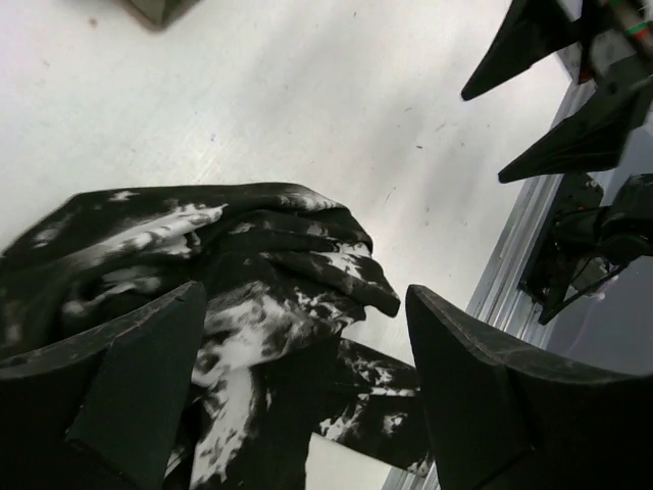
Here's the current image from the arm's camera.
1. How much is the distance from point (60, 445) to point (614, 151)?
[1] 684 mm [2] 1455 mm [3] 151 mm [4] 322 mm
4
2. From where this photo was taken, how far away is point (60, 445)?
[1] 42 mm [2] 69 mm [3] 115 mm
2
3. What distance is point (24, 110) from the camera at?
[1] 745 mm [2] 496 mm [3] 219 mm [4] 330 mm
4
4. Depth to point (535, 173), please.
[1] 152 mm [2] 293 mm
2
5. Figure out whether point (444, 392) or point (614, 151) is nearer the camera.
[1] point (614, 151) [2] point (444, 392)
2
6. Quick one: point (46, 450) or point (584, 136), which is farther out from the camera?
[1] point (46, 450) [2] point (584, 136)
2
